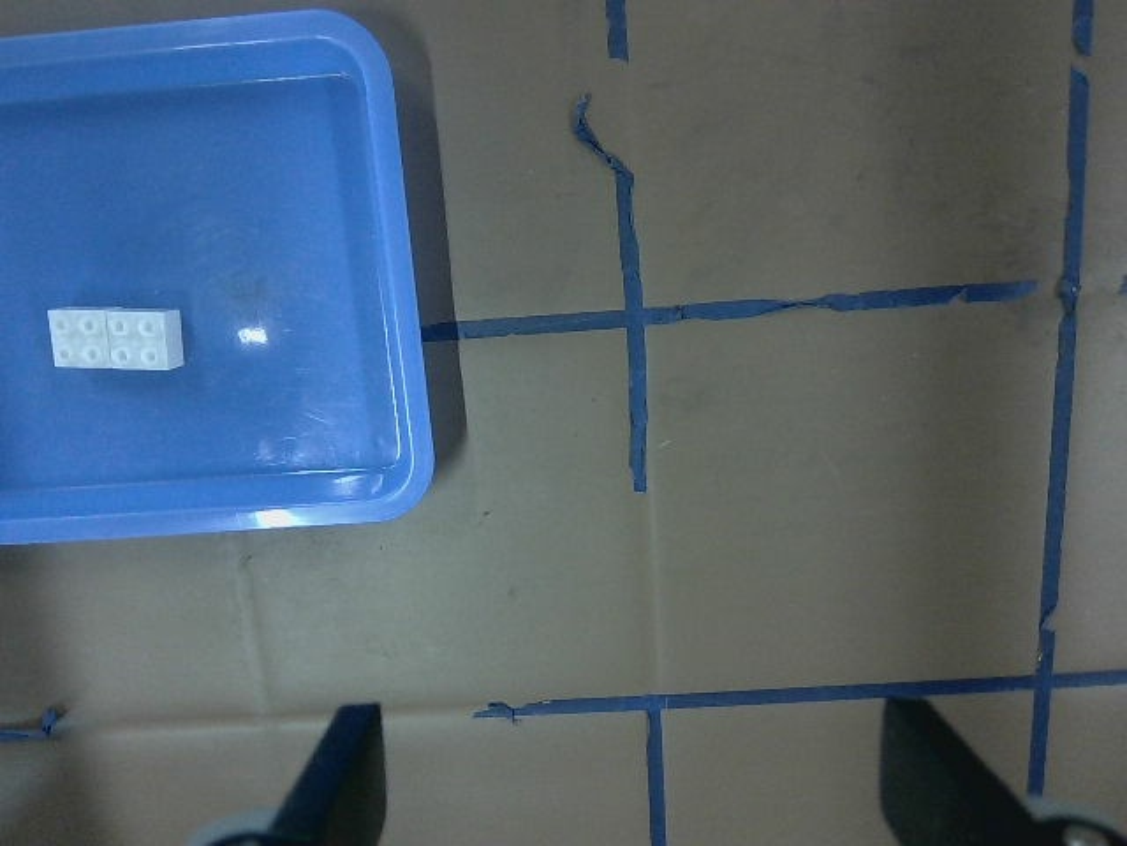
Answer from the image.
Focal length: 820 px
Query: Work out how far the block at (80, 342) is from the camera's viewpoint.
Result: 450 millimeters
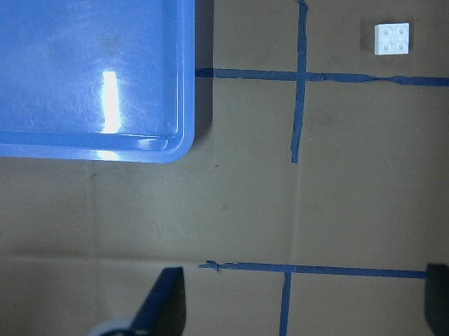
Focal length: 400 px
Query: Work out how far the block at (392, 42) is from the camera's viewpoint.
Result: 419 millimeters
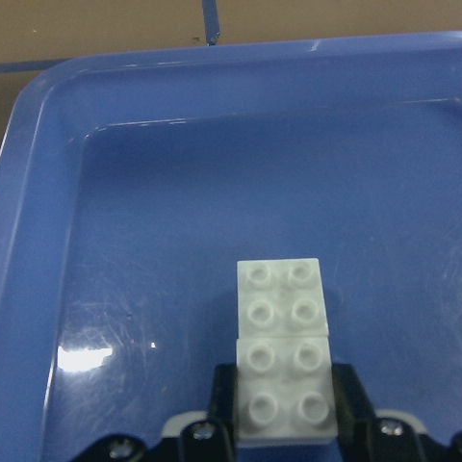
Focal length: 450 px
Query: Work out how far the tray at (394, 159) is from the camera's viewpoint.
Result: 234 millimeters
